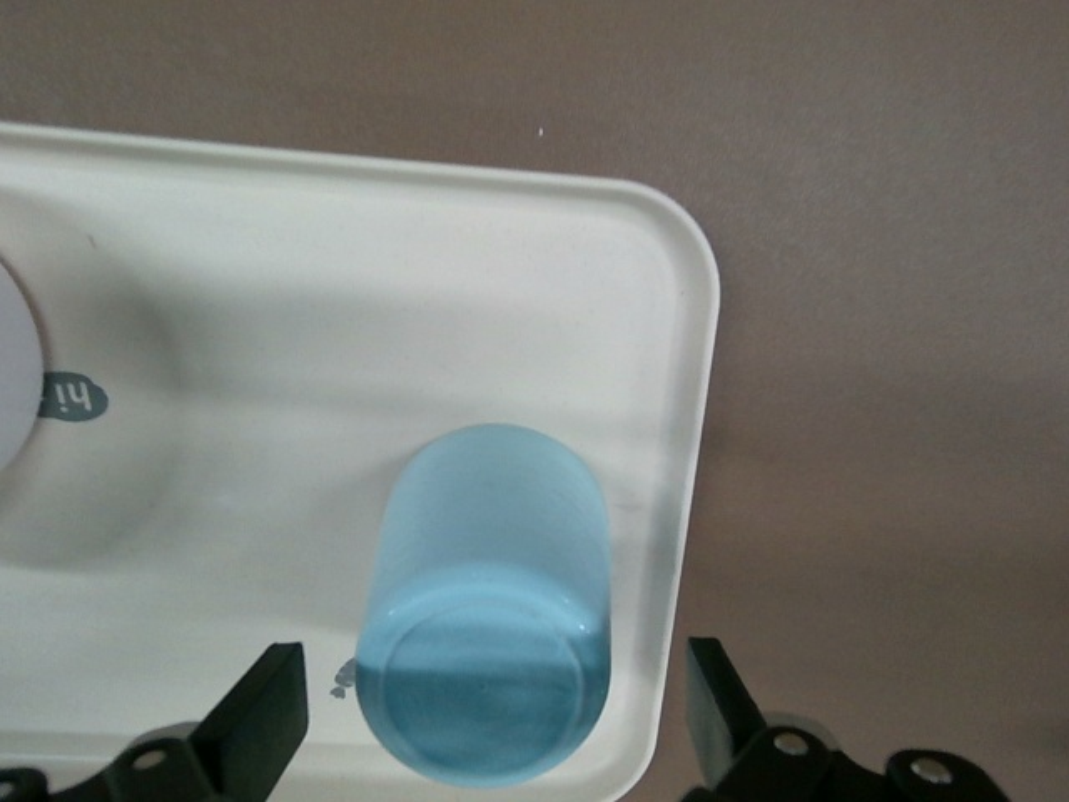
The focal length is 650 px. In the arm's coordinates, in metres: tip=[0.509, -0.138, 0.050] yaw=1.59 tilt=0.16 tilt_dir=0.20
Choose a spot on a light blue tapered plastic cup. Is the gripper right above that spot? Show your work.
Light blue tapered plastic cup: at (488, 627)
Going straight down, the gripper lands at: (499, 653)
Error right in the picture ≈ 0.000 m
Error up in the picture ≈ 0.026 m
Picture right, in the arm's axes = (cos(yaw), sin(yaw)) = (cos(1.59), sin(1.59)) = (-0.019, 1.000)
Picture up, in the arm's axes = (-sin(yaw), cos(yaw)) = (-1.000, -0.019)
Move = error right * picture right + error up * picture up = 0.000 * (-0.019, 1.000) + 0.026 * (-1.000, -0.019) = (-0.026, 0.000) m
Goal = tip + move = (0.509, -0.138) + (-0.026, 0.000) = (0.483, -0.138) m
Distance to move = sqrt((-0.026)^2 + 0.000^2) = 0.026 m
Lined up (within 0.02 m)? 0.026 >= 0.02, so no
